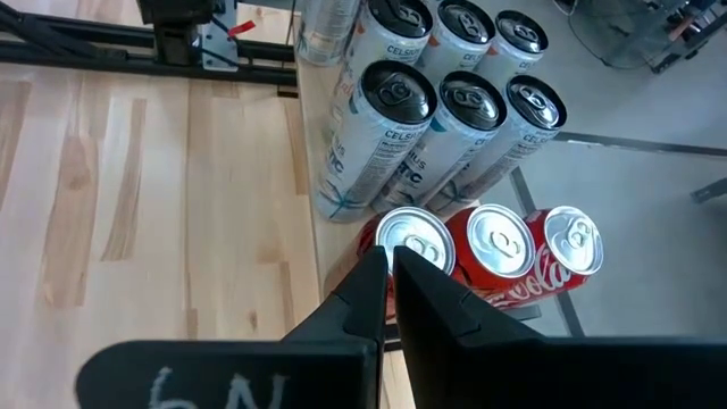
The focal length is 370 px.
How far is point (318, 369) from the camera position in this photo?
3.6cm

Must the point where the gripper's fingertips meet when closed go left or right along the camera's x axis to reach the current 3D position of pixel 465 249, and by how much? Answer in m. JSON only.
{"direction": "right", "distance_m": 0.058}

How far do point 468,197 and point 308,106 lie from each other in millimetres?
201

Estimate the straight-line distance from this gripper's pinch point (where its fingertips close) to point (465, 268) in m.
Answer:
0.150

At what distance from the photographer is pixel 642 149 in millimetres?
2361

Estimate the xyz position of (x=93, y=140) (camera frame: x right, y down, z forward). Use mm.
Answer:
(-343, -79, 469)

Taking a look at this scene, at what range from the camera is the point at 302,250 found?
1.606 feet

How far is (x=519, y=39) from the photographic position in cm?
32.3

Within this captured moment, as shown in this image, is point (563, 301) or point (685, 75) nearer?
point (563, 301)

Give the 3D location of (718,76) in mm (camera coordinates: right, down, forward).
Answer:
(3128, -1091, 3204)

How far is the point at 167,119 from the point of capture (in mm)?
514

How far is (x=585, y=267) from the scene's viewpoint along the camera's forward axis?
0.872ft

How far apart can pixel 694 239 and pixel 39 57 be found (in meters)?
2.856

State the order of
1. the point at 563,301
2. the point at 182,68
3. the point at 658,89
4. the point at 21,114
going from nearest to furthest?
the point at 21,114 < the point at 182,68 < the point at 563,301 < the point at 658,89

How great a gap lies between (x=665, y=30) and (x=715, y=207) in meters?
1.382

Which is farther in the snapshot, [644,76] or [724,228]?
[644,76]

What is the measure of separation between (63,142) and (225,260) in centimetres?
25.2

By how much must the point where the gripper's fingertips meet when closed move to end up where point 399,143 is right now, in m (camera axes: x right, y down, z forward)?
(0.015, -0.057, 0.138)

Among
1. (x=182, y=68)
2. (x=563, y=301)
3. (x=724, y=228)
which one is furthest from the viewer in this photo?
(x=724, y=228)

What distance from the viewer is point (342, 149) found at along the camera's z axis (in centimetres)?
27.6

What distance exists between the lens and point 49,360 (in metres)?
0.357

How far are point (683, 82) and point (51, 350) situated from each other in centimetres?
408.2

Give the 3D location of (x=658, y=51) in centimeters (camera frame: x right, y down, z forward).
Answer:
(232.1, -117.0, 285.1)

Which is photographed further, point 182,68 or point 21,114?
point 182,68

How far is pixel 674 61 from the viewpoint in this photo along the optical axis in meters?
2.820

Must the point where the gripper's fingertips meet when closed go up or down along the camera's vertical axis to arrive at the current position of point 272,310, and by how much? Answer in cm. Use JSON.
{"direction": "down", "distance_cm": 11.2}
